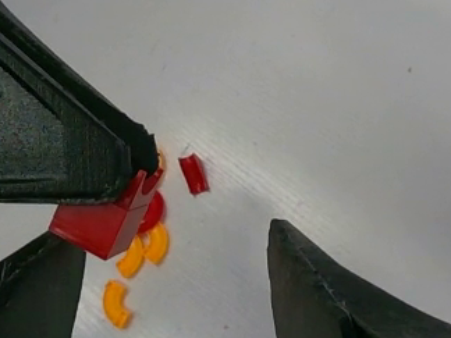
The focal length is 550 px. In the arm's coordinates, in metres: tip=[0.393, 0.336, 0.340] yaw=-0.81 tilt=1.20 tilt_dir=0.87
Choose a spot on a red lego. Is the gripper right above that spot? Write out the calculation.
Red lego: at (103, 230)
Going straight down, the gripper lands at: (173, 231)
Gap right in the image ≈ -0.011 m
Gap up in the image ≈ -0.004 m
Image right, in the arm's axes = (cos(yaw), sin(yaw)) = (cos(-0.81), sin(-0.81)) = (0.689, -0.724)
Image up, in the arm's axes = (-sin(yaw), cos(yaw)) = (0.724, 0.689)
Move = gap right * image right + gap up * image up = -0.011 * (0.689, -0.724) + (-0.004) * (0.724, 0.689) = (-0.010, 0.005) m
Goal = tip + move = (0.393, 0.336) + (-0.010, 0.005) = (0.383, 0.341) m
Length of the move = sqrt((-0.010)^2 + 0.005^2) = 0.011 m
Lined up (within 0.02 m)? 0.011 < 0.02, so yes
